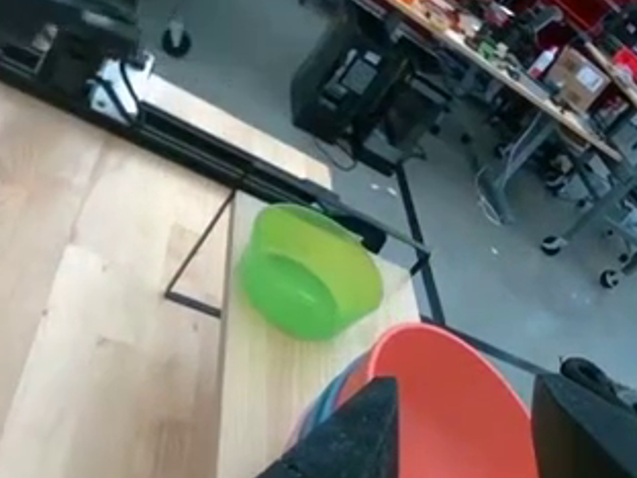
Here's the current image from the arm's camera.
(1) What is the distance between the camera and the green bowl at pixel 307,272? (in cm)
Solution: The green bowl at pixel 307,272 sits about 51.6 cm away.
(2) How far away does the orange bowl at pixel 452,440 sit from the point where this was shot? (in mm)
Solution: That's 364 mm.
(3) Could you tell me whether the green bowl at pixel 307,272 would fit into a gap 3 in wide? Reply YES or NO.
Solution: NO
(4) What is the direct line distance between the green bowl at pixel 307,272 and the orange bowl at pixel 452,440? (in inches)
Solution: About 8.1 in, straight-line.
